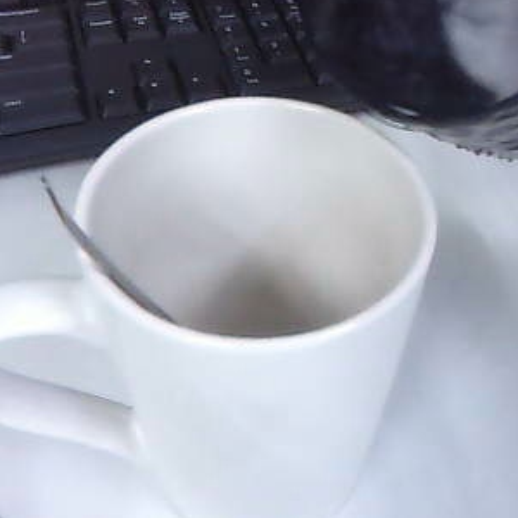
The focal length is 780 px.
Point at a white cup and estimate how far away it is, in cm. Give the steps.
Pixel: (266, 218)
Endpoints: (127, 457), (314, 106)
Apparent span = sqrt((314 - 127)^2 + (457 - 106)^2) = 398 px
Real span ≈ 12.1 cm
Distance = focal length * real span / apparent span = 780 * 12.1 / 398 = 23.7 cm
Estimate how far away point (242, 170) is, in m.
0.23
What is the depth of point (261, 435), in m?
0.19
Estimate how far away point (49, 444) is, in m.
0.27
